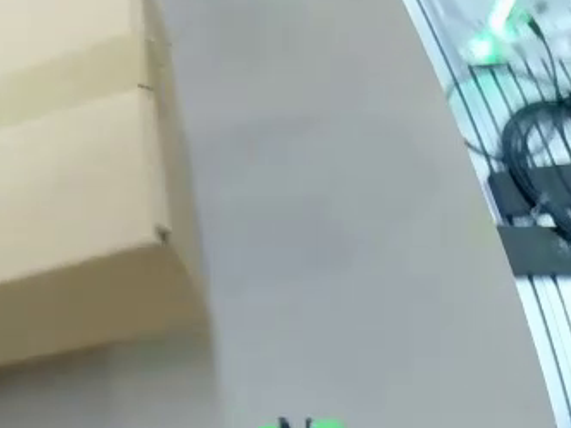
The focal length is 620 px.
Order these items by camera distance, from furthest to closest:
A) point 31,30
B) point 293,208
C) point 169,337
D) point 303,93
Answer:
point 303,93
point 293,208
point 169,337
point 31,30

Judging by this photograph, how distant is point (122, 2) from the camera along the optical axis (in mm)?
390

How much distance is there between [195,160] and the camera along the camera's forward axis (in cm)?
56.3

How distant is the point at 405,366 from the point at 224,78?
328 millimetres

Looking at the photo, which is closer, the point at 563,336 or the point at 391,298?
the point at 391,298

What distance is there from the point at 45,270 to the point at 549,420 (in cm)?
39.5

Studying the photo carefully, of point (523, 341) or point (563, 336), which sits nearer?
point (523, 341)

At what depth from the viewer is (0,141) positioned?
0.34 m

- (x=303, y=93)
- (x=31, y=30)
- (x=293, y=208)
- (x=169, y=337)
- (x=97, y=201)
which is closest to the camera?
(x=97, y=201)

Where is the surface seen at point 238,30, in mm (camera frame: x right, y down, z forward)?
(-48, -197, 644)

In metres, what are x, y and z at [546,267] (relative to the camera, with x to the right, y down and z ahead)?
(0.298, 0.055, 0.668)

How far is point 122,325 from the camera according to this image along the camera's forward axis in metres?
0.37

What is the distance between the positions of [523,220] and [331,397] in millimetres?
366

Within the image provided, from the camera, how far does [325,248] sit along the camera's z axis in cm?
52.2

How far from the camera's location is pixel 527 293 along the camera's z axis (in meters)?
0.67

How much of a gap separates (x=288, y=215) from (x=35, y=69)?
25.0 cm

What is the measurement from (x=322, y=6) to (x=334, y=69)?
9.5 cm

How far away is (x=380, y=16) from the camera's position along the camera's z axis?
658 mm

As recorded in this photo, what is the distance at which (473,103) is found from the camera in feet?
2.60

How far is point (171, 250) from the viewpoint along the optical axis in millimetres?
307

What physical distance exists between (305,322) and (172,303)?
16.0 cm

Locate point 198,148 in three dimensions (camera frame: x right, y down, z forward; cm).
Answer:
(-7.9, -6.1, 56.8)

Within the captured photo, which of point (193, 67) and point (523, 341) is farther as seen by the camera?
point (193, 67)
